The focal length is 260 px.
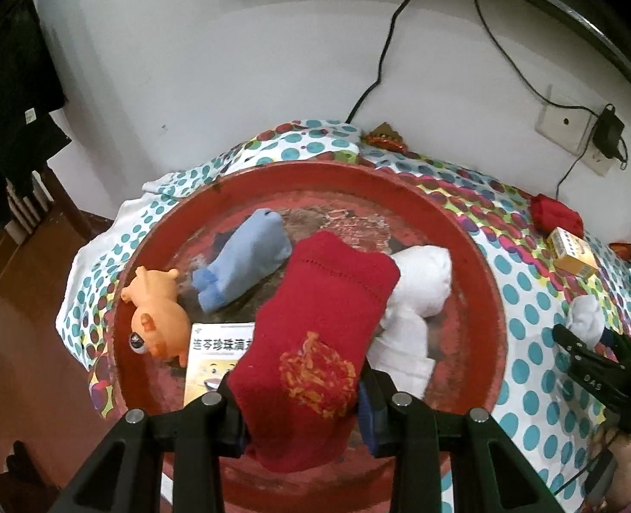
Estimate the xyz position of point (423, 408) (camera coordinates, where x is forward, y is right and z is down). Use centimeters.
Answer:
(6.7, 3.4, 4.6)

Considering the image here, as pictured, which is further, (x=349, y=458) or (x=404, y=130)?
(x=404, y=130)

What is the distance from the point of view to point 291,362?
0.270 ft

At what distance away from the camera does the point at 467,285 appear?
0.210 metres

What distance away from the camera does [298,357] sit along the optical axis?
0.084 meters

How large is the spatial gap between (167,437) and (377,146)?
41.4 centimetres

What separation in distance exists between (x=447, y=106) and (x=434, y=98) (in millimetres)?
22

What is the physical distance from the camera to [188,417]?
0.060 m

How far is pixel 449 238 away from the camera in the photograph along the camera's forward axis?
22.9 centimetres

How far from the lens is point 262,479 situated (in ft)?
0.414

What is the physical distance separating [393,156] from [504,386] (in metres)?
0.322

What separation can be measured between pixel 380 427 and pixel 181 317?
15.2cm

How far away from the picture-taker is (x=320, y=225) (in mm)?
268

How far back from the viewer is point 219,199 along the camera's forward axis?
266 mm

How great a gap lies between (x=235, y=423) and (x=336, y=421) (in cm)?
3.5

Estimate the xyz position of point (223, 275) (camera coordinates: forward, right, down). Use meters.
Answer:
(0.188, -0.068, 0.013)

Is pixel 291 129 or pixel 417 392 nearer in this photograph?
pixel 417 392

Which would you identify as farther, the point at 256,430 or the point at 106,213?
the point at 106,213

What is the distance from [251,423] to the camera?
71mm

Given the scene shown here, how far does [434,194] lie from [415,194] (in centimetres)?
7.9

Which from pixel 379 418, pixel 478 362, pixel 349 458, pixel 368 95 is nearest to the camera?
pixel 379 418

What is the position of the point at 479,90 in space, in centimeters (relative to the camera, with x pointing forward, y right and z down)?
(26.0, 22.8, -23.6)

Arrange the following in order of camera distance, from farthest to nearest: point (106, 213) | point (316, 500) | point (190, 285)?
point (106, 213) > point (190, 285) > point (316, 500)
